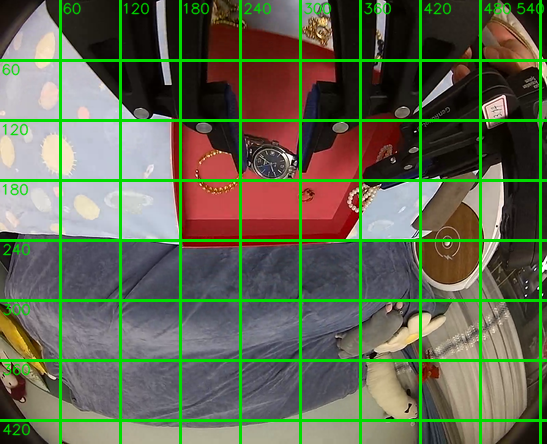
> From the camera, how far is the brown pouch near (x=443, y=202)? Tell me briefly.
385 millimetres, roughly.
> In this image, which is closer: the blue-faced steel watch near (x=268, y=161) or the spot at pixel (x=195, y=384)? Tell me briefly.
Closer: the blue-faced steel watch near (x=268, y=161)
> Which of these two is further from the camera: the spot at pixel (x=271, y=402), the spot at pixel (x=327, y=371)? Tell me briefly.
The spot at pixel (x=327, y=371).
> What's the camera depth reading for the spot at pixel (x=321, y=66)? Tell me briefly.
It's 172 millimetres away.
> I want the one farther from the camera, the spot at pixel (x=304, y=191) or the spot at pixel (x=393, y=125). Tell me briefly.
The spot at pixel (x=304, y=191) is further away.
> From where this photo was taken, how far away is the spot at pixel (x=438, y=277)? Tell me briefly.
It's roughly 854 millimetres from the lens.
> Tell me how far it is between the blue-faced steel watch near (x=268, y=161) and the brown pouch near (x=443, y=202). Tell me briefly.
Somewhere around 494 millimetres.
